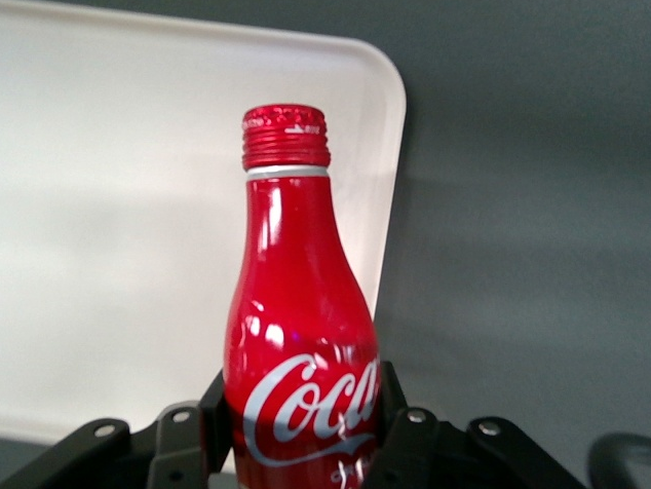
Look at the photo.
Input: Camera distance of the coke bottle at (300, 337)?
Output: ~10.8 cm
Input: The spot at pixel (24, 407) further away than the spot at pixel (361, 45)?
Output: Yes
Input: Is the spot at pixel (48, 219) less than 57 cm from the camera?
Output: Yes
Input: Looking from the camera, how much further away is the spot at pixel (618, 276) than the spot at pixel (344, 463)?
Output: ~12.3 cm
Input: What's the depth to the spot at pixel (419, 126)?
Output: ~23.0 cm
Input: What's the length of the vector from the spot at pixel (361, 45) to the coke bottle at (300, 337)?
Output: ~17.8 cm
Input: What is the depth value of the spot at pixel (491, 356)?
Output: ~24.6 cm
